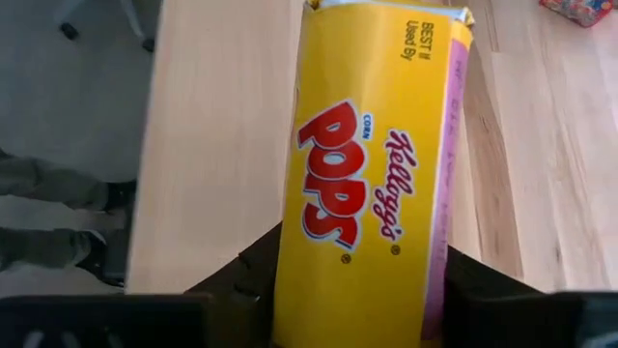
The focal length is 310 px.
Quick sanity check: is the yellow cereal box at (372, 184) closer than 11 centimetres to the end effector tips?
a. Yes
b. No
a
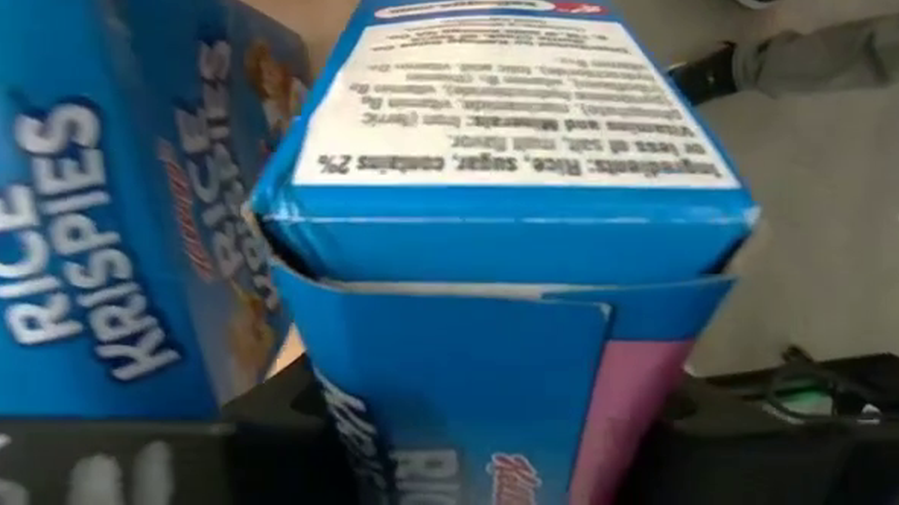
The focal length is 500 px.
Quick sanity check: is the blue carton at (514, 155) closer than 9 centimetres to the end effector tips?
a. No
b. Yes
b
